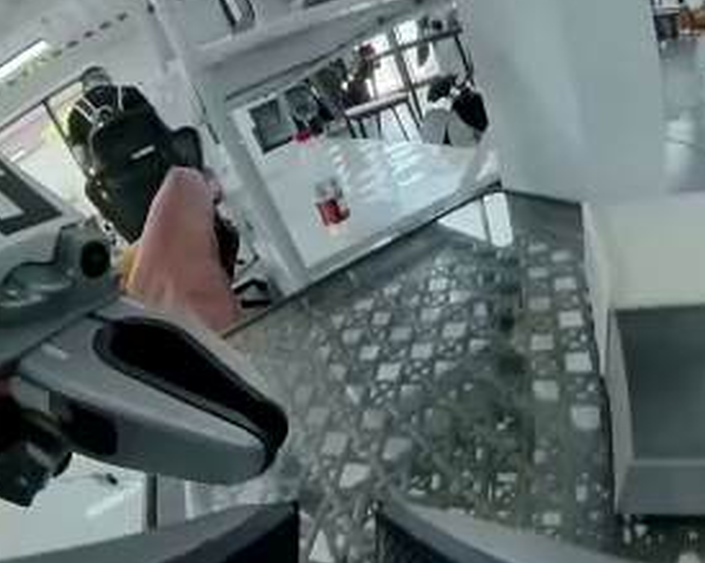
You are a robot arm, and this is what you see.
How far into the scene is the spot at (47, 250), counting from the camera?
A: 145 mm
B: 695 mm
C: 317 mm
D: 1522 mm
A
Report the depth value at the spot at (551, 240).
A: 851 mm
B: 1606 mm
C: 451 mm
C
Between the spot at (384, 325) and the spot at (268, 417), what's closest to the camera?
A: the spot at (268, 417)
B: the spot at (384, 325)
A
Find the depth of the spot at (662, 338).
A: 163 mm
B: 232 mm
B
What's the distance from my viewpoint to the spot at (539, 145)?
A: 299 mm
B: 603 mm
B
